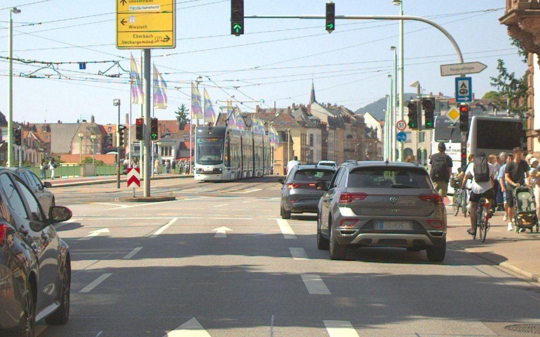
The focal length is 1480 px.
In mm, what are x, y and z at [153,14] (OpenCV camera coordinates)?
(-4499, -5889, 57053)

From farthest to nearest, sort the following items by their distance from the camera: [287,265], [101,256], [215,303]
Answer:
[101,256] > [287,265] > [215,303]

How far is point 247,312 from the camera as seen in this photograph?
1458 cm

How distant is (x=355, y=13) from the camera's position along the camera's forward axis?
145ft

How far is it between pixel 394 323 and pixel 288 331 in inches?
51.3

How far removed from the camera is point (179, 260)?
2201cm

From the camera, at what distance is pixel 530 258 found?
75.8 ft

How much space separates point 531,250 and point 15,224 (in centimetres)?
1563

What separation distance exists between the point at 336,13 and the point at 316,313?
3017cm

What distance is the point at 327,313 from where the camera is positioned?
14646 millimetres

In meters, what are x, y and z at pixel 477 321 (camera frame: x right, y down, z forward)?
(1.99, 1.46, 14.31)

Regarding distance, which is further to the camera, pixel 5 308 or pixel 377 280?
pixel 377 280

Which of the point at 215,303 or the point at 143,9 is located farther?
the point at 143,9

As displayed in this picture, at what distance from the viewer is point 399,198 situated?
22248 millimetres

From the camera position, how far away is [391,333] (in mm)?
13069

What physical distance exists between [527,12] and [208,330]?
2870 cm

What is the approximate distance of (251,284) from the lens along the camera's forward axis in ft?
59.1

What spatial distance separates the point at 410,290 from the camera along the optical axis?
17553 mm

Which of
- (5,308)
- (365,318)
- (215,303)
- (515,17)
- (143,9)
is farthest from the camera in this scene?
(143,9)

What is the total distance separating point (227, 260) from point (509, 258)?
4.61m

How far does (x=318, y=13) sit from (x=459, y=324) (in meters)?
30.9

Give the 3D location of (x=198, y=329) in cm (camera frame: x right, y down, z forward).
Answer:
(-63, 142, 1306)
